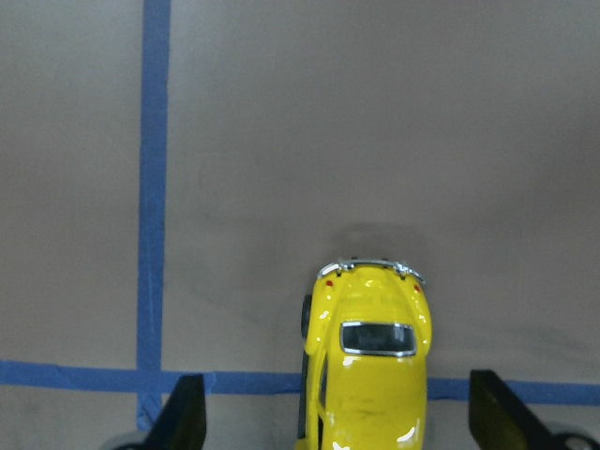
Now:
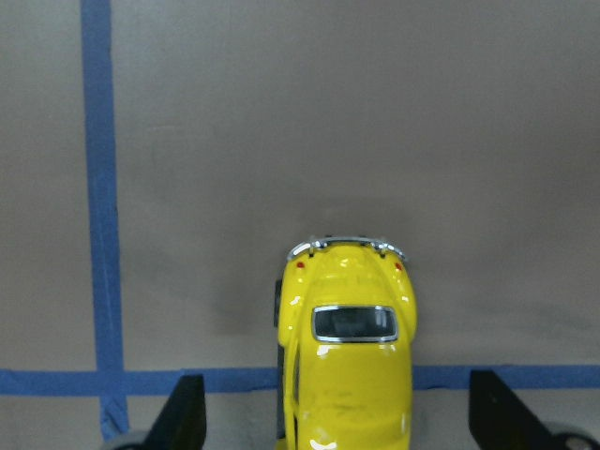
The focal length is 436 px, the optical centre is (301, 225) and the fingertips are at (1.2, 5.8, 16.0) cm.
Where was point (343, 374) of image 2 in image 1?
[366, 383]
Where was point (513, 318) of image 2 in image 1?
[516, 338]
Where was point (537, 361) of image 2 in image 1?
[537, 378]
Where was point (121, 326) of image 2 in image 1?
[161, 330]
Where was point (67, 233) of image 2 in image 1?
[118, 245]
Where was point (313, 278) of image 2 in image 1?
[341, 296]
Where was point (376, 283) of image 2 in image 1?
[397, 303]
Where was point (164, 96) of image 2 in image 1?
[213, 126]
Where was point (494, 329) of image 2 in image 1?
[498, 347]
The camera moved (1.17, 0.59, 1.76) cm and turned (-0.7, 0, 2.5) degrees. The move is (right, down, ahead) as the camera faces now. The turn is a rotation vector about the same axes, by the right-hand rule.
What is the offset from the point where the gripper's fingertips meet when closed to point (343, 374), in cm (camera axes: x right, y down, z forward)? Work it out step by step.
Same point in image 1: (366, 383)
Lens distortion: small
Without the rotation = (366, 383) rotated by (0.7, 0, -2.5) degrees = (372, 374)
Disparity in x = 372 - 343 = 29 px
Pixels from centre = 372 - 301 = 71 px
Depth = (focal length * move right - pixels from centre * move ahead) / disparity = (436 * 1.17 - 71 * 1.76) / 29 = (510.12 - 124.96) / 29 = 385.16 / 29 = 13.3 cm
Right of the camera = (x - centre x) * depth / focal length = (343 - 301) * 13.3 / 436 = 1.3 cm
Down from the camera = (y - centre y) * depth / focal length = (374 - 225) * 13.3 / 436 = 4.5 cm
Offset = (right, down, depth) - fingertips = (1.3, 4.5, 13.3) - (1.2, 5.8, 16.0) = (0.1, -1.3, -2.7) cm
Between the fingers? maybe
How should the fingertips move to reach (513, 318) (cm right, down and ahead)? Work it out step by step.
Same point in image 1: (516, 338)
Lens distortion: small
Without the rotation = (516, 338) rotated by (0.7, 0, -2.5) degrees = (520, 323)
Disparity in x = 520 - 513 = 7 px, too small to triangulate
Estimated depth ~ 16.9 cm
Right of the camera = (x - centre x) * depth / focal length = (513 - 301) * 16.9 / 436 = 8.2 cm
Down from the camera = (y - centre y) * depth / focal length = (318 - 225) * 16.9 / 436 = 3.6 cm
Offset = (right, down, depth) - fingertips = (8.2, 3.6, 16.9) - (1.2, 5.8, 16.0) = (7.0, -2.2, 0.9) cm
Between the fingers? no
